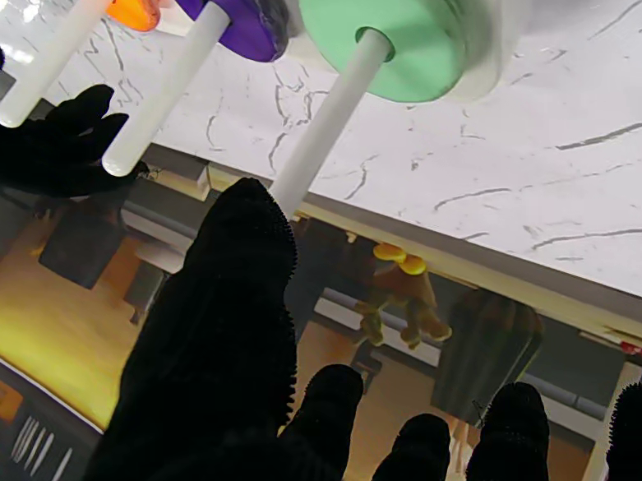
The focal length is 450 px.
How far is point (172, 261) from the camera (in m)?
0.875
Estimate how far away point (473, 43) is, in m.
0.145
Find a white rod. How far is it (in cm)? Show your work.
Position in the image: (123, 154)
Edges: (110, 173), (221, 9)
Size in the image = √((221 - 110)² + (173 - 9)²) = 198 px
Actual size ≈ 7.5 cm
Distance = focal length · actual size / size in the image = 450 · 7.5 / 198 = 17.0 cm
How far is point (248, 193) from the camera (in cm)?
9.3
